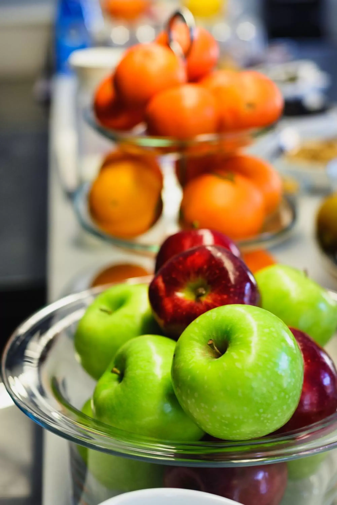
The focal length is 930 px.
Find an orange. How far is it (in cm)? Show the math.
Location: (126, 197)
Edges: (113, 235), (140, 157)
Size in the image = √((140 - 113)² + (235 - 157)²) = 83 px
Real size ≈ 8.1 cm
Depth = focal length · real size / size in the image = 930 · 8.1 / 83 = 90.8 cm
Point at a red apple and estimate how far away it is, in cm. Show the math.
Location: (199, 287)
Edges: (151, 305), (247, 267)
Size in the image = √((247 - 151)² + (305 - 267)²) = 103 px
Real size ≈ 7.4 cm
Depth = focal length · real size / size in the image = 930 · 7.4 / 103 = 66.8 cm
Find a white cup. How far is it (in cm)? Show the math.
Location: (94, 64)
Edges: (77, 74), (123, 49)
Size in the image = √((123 - 77)² + (74 - 49)²) = 52 px
Real size ≈ 7.7 cm
Depth = focal length · real size / size in the image = 930 · 7.7 / 52 = 137.7 cm
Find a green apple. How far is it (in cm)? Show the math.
Location: (238, 371)
Edges: (217, 308), (258, 436)
Size in the image = √((258 - 217)² + (436 - 308)²) = 134 px
Real size ≈ 8.8 cm
Depth = focal length · real size / size in the image = 930 · 8.8 / 134 = 61.1 cm
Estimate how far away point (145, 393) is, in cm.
63.2
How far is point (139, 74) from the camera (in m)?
0.909
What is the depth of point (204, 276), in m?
0.669
